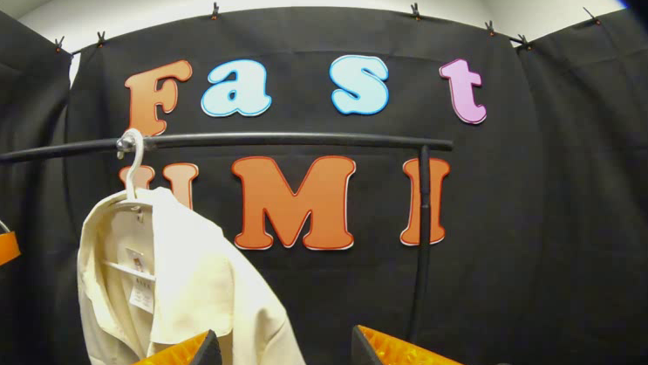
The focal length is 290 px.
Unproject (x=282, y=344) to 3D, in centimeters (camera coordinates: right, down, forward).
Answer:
(-3.0, 15.6, 19.7)

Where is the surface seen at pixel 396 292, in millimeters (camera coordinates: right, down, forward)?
(266, 426, 878)

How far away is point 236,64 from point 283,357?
1.039 m

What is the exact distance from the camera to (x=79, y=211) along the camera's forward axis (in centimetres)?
76.4

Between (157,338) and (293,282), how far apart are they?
71.1cm

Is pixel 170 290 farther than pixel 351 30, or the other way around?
pixel 351 30

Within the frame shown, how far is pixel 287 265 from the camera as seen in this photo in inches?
33.08

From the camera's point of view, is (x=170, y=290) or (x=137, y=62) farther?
(x=137, y=62)

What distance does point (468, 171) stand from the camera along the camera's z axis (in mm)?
936

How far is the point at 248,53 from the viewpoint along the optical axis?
3.066 feet

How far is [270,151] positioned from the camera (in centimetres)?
84.1

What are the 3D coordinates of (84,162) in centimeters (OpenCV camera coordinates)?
(-92.0, -11.1, 78.3)

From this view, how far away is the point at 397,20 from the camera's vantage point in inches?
38.64

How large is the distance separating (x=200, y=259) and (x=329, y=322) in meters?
0.810

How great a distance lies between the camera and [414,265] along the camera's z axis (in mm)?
890

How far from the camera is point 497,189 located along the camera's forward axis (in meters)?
0.937

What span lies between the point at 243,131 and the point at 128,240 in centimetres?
66.0

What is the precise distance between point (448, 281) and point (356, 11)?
1.267 metres

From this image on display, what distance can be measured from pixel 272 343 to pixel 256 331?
0.022 m

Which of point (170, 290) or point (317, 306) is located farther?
point (317, 306)

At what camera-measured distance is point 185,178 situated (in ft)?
2.659
